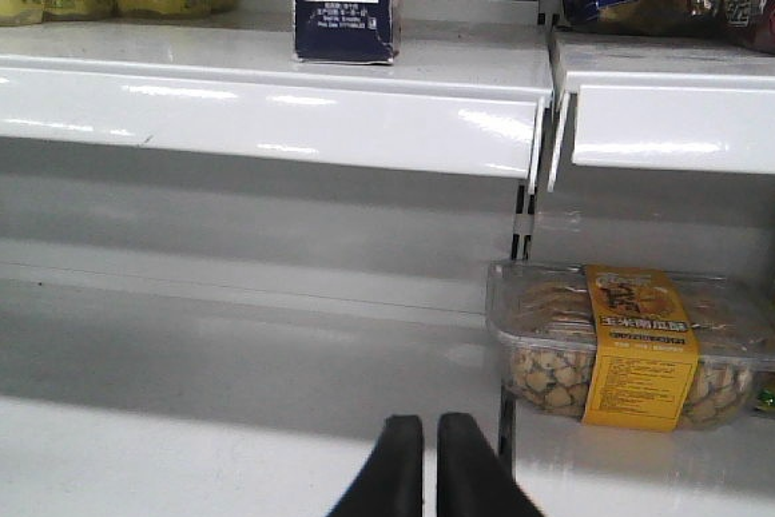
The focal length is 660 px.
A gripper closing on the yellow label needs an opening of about 7.3 cm.
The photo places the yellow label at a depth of 50.0 cm.
